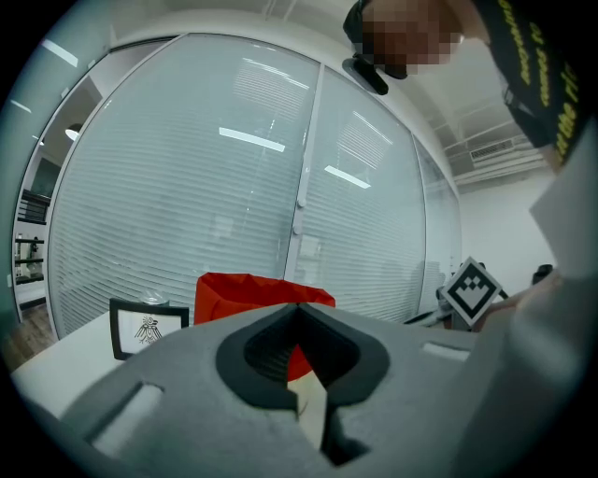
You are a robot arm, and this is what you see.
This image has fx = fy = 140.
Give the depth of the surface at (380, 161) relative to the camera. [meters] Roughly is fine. 0.72 m
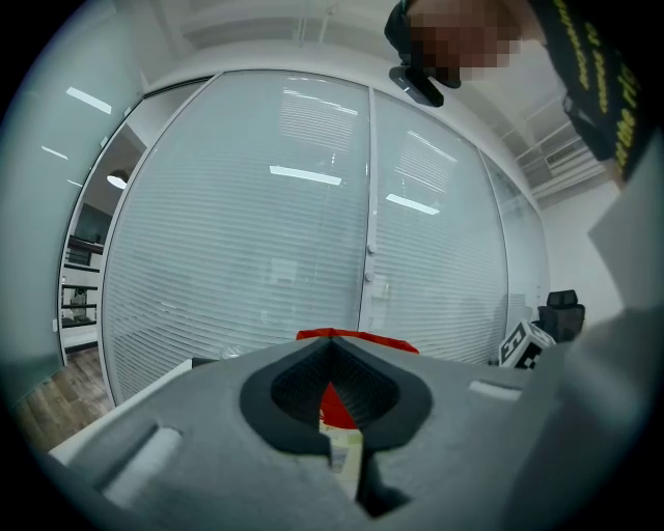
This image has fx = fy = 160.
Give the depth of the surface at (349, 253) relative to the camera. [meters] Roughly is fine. 0.52 m
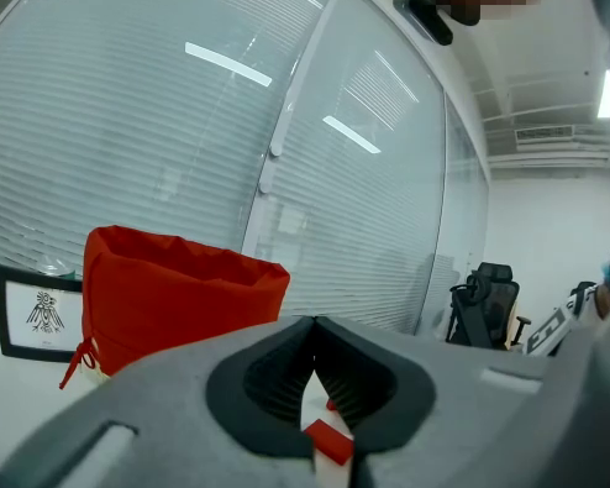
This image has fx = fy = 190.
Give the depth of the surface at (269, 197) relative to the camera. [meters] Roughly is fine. 0.46 m
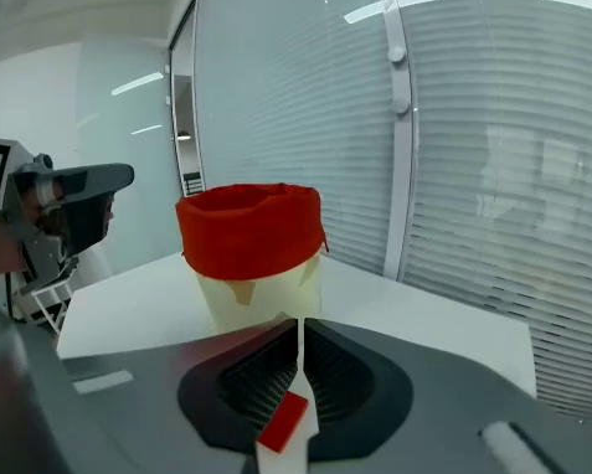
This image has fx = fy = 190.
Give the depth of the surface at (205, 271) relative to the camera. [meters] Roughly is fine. 0.18 m
